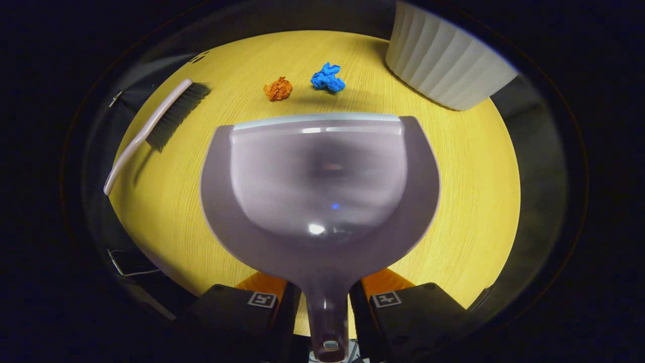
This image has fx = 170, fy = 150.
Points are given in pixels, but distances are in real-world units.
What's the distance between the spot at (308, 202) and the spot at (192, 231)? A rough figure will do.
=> Best guess: 0.16 m.
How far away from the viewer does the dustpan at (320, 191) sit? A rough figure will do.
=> Approximately 0.15 m.
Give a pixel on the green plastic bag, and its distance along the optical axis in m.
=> I don't see a green plastic bag.
